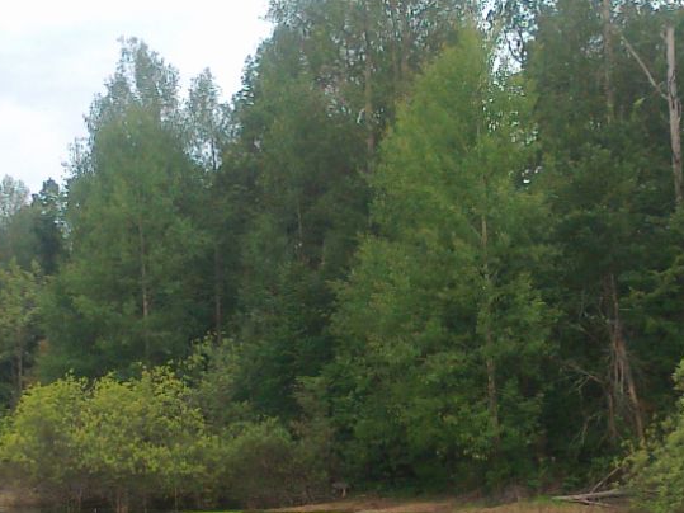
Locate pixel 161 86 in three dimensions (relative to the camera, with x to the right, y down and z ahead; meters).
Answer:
(-8.53, -7.89, 53.48)

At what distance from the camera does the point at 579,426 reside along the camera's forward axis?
32.4 meters

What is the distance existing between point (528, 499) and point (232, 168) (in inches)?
836

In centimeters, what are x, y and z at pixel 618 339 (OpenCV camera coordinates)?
(772, 236, 3152)

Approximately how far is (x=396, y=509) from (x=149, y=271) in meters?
15.6

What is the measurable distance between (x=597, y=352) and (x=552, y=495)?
5.06 metres

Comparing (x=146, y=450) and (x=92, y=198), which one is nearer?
(x=146, y=450)

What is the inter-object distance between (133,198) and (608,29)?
60.7 ft

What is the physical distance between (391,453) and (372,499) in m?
1.58

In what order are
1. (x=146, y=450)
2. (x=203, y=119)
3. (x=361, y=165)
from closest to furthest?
(x=146, y=450)
(x=361, y=165)
(x=203, y=119)

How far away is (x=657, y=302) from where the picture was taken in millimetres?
31531

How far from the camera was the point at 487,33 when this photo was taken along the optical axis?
34.9 m

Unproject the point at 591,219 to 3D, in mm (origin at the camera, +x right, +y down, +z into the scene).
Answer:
(6984, -987, 32000)

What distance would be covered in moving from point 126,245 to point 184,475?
1283cm

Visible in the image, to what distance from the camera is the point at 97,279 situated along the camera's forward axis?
42603mm

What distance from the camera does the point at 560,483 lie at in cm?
3128

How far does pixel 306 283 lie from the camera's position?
37.8 m

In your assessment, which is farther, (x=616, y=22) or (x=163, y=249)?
(x=163, y=249)

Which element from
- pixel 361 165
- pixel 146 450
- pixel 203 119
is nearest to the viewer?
pixel 146 450

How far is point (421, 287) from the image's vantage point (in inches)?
1282

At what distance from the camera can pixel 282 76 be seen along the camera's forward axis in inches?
1680

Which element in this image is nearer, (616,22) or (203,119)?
(616,22)

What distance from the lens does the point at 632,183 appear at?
3183cm
